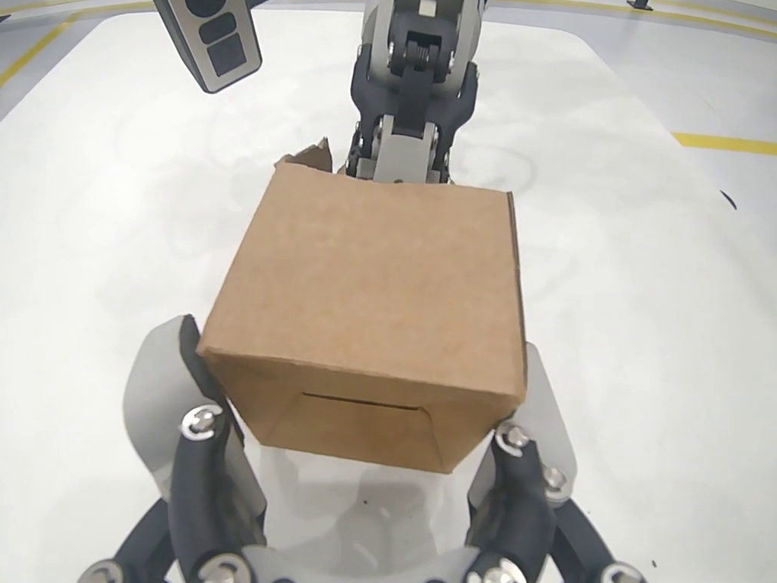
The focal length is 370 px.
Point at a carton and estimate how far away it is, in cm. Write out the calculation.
Location: (370, 298)
Endpoints: (215, 301), (523, 338)
Size in the image = √((523 - 215)² + (338 - 301)²) = 310 px
Physical size ≈ 7.8 cm
Distance from the camera = focal length · physical size / size in the image = 370 · 7.8 / 310 = 9.3 cm
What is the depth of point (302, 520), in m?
0.139
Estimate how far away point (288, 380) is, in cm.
9.2
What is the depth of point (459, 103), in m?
0.138
